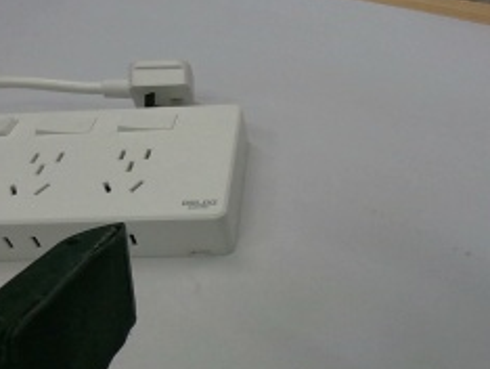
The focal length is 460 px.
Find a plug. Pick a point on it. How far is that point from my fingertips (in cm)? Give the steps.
Where the fingertips would meet: at (334, 236), depth ≈ 11.2 cm
Plug: at (162, 80), depth ≈ 25.8 cm
Ahead = object depth − fingertip depth = 25.8 − 11.2 = 14.6 cm
Right of the fingertips ≈ -8.6 cm
Down from the fingertips ≈ -7.9 cm
Distance = √(ahead² + right² + down²) = √(14.6² + (-8.6)² + (-7.9)²) = 18.7 cm
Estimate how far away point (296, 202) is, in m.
0.23
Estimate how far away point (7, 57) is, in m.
0.35
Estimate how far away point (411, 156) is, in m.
0.25
